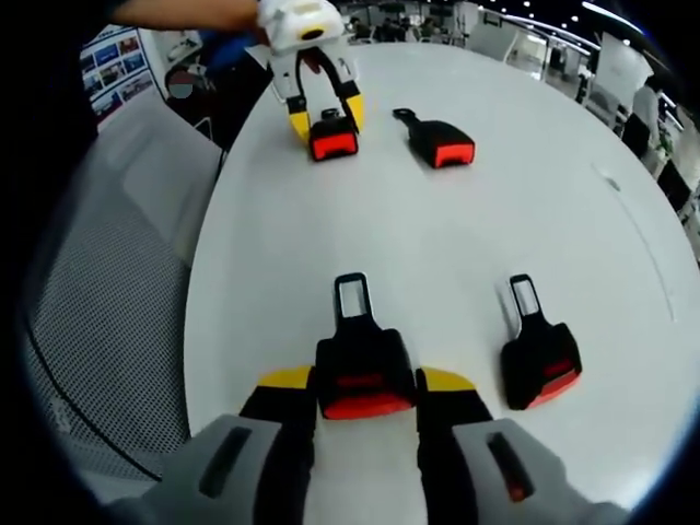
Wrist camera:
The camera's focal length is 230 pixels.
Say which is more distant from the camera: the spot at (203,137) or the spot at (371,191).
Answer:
the spot at (203,137)
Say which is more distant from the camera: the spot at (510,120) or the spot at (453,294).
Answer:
the spot at (510,120)
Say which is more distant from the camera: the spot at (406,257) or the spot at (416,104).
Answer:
the spot at (416,104)
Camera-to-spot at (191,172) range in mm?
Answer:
233 millimeters
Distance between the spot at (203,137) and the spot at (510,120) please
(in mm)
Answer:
495 millimeters
